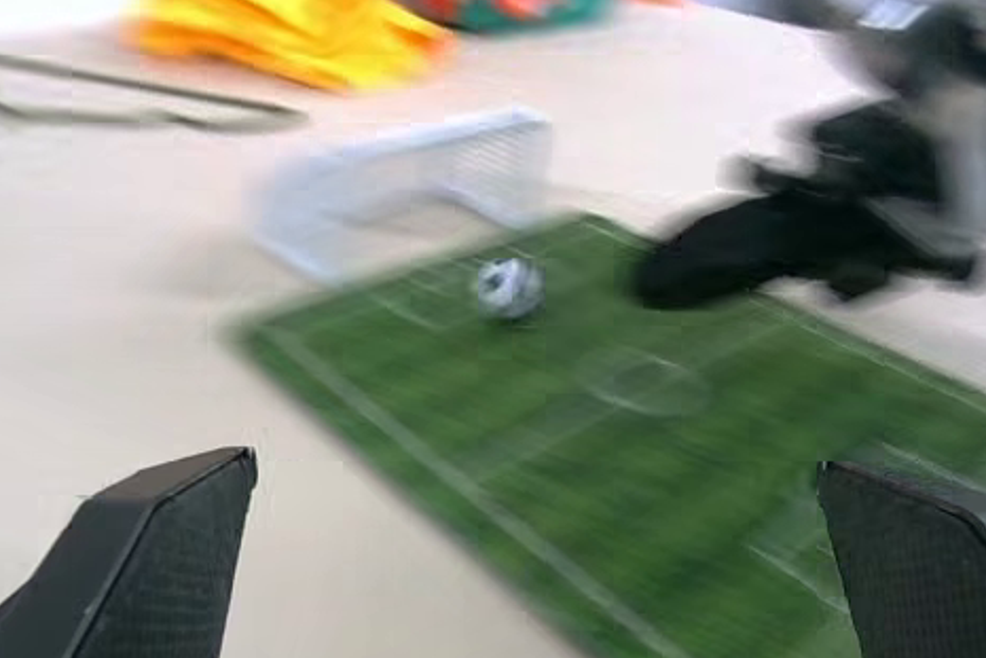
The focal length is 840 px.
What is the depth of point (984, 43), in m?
0.240
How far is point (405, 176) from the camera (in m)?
0.425
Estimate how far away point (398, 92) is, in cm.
58.5
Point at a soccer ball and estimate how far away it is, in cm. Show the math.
Pixel: (508, 288)
Edges: (475, 288), (542, 288)
Apparent size = 542 - 475 = 67 px
Physical size ≈ 2.7 cm
Depth = focal length · physical size / apparent size = 840 · 2.7 / 67 = 33.9 cm
